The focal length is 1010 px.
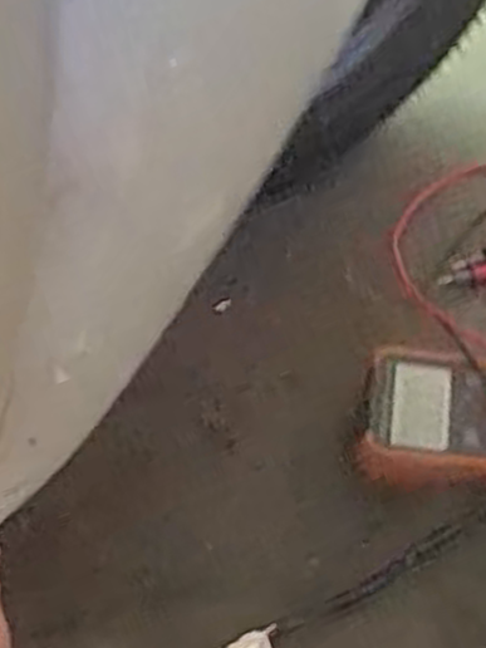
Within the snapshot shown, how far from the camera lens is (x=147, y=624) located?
64.7 centimetres

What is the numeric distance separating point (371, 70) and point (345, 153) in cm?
6.4

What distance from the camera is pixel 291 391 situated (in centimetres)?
72.9

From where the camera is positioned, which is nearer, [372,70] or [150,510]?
[150,510]

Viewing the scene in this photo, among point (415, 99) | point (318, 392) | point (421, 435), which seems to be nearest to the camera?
point (421, 435)

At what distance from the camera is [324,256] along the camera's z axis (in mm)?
775

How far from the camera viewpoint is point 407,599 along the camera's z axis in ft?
2.07

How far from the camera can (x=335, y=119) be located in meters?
0.78

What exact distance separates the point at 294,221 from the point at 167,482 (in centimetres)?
22.6

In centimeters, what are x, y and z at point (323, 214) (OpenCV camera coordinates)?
(6.1, -8.1, 78.8)

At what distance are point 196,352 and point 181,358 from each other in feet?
0.04

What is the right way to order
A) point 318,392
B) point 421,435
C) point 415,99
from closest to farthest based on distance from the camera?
point 421,435
point 318,392
point 415,99

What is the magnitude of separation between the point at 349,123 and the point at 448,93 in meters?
0.10

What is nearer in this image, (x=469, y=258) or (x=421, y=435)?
(x=421, y=435)

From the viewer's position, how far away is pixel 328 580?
0.65 m

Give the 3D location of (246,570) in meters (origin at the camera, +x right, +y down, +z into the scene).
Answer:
(0.002, 0.166, 0.662)

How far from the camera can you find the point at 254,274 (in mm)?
773

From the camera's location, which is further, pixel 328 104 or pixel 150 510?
pixel 328 104

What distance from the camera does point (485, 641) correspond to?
1.966 feet

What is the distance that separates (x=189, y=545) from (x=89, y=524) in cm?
7.0

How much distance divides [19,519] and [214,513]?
0.438 ft

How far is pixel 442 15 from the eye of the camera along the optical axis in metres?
0.74

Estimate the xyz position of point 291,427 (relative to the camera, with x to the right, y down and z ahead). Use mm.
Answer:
(35, 74, 713)
